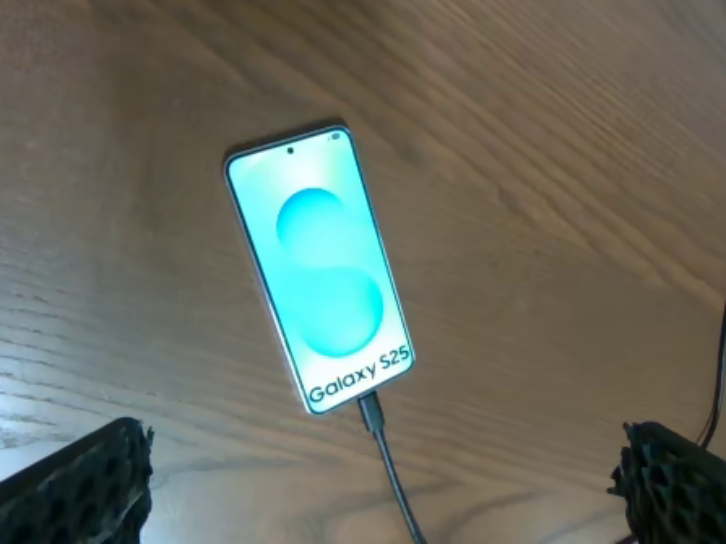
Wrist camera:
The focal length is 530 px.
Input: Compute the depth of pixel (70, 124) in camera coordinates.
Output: The depth is 23.0 cm.
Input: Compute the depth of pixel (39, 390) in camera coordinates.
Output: The depth is 23.7 cm.
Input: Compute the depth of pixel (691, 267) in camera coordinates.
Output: The depth is 43.7 cm.
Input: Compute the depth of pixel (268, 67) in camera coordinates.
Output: The depth is 26.4 cm.
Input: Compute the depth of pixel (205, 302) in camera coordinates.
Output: The depth is 26.3 cm.
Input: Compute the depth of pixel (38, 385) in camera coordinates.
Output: The depth is 23.6 cm.
